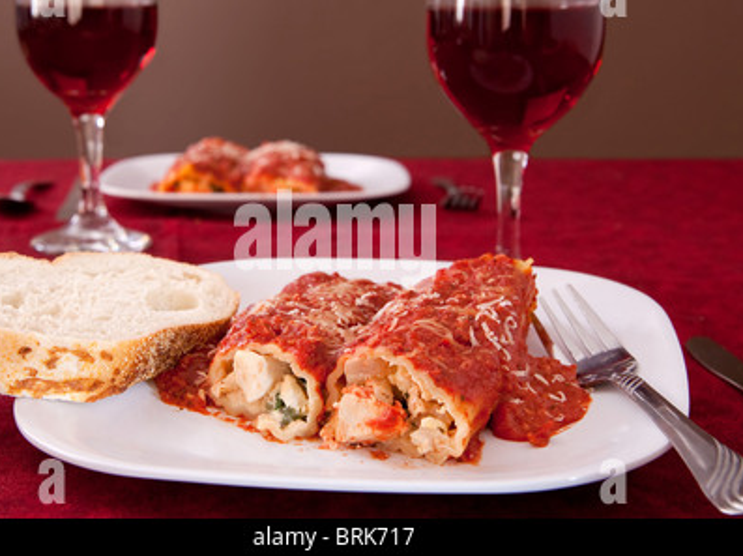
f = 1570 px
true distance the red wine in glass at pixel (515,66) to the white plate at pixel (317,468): 10.1 in
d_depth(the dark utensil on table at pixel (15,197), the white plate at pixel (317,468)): 17.1 in
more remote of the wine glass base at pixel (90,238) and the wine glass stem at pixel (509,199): The wine glass base
